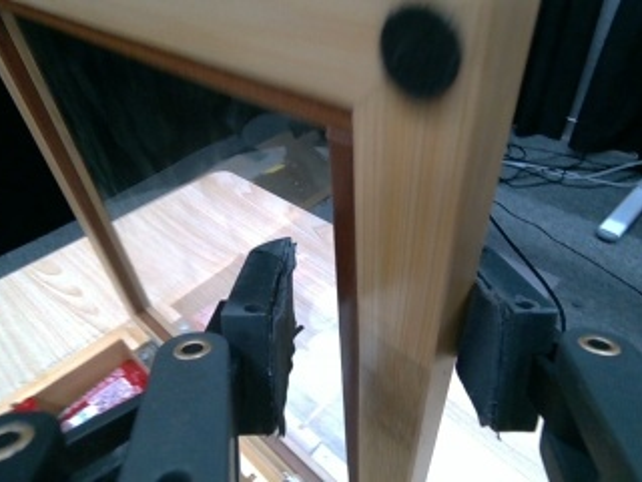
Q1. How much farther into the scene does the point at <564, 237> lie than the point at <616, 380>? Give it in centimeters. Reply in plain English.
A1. Estimated 139.5 cm.

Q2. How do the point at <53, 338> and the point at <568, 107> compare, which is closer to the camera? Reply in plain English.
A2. The point at <53, 338> is closest.

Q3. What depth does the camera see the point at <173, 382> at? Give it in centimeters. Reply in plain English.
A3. I'd estimate 6.1 cm.

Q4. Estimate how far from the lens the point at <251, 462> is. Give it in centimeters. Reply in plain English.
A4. Approximately 23.0 cm.

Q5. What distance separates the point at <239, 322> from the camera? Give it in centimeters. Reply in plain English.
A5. Around 7.2 cm.

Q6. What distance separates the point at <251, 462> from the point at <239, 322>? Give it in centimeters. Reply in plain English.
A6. The distance is about 19.0 cm.

